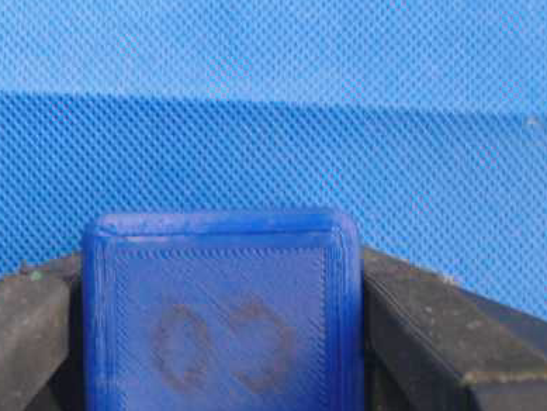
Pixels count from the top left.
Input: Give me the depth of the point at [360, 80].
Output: The point at [360, 80] sits about 17.5 centimeters away.
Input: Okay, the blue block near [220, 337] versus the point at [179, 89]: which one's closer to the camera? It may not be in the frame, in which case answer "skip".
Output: The blue block near [220, 337] sits closer.
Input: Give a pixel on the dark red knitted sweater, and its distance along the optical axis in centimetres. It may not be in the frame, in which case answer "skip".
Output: skip
